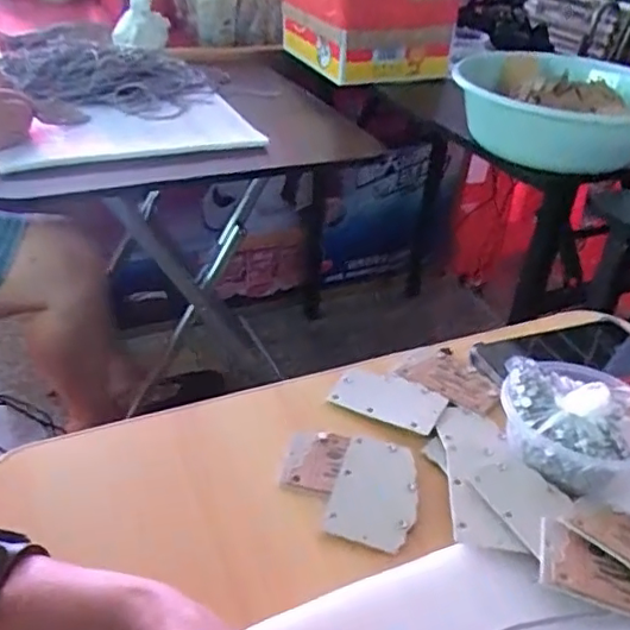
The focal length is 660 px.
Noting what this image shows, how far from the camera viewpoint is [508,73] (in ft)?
3.273

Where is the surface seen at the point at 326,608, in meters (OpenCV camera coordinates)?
(0.006, 0.161, 0.364)

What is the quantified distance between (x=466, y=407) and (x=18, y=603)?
0.345 metres

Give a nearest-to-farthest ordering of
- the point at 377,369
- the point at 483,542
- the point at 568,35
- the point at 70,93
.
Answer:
the point at 483,542 < the point at 377,369 < the point at 70,93 < the point at 568,35

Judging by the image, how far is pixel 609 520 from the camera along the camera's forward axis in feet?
1.394

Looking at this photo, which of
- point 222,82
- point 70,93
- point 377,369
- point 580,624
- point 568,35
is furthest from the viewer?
point 568,35

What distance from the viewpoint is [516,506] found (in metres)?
0.428

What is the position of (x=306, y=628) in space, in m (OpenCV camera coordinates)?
(-0.005, 0.168, 0.354)

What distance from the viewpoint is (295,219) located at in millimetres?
1785

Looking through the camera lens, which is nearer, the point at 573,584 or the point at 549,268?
the point at 573,584

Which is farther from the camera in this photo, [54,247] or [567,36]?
[567,36]

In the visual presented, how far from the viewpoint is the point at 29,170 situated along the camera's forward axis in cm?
90.3

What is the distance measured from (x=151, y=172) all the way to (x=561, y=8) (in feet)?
6.296

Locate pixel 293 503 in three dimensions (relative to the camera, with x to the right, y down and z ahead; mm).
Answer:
(-15, 127, 445)

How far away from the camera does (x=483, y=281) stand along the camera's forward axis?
203.3 cm

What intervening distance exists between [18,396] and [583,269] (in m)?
0.940

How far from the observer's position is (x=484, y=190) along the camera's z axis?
185.5 centimetres

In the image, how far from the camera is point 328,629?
35.5cm

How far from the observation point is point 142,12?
1.574 meters

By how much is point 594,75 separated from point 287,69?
0.560 metres

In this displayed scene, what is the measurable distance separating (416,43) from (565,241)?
0.447 metres

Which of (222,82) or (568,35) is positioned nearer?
(222,82)

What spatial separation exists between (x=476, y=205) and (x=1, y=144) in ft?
4.318
